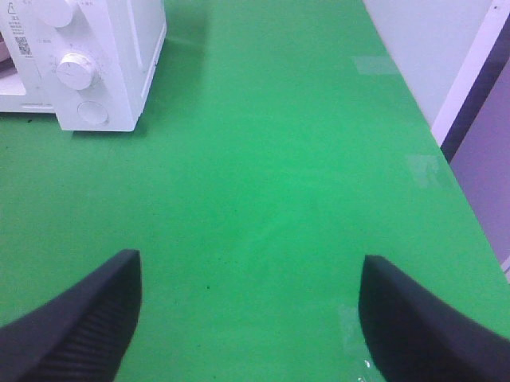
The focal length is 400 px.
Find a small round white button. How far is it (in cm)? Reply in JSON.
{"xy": [56, 13], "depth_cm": 38.6}
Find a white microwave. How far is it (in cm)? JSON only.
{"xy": [78, 59], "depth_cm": 42.9}
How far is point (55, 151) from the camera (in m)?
0.508
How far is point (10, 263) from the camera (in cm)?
40.2
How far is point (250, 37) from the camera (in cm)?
71.5
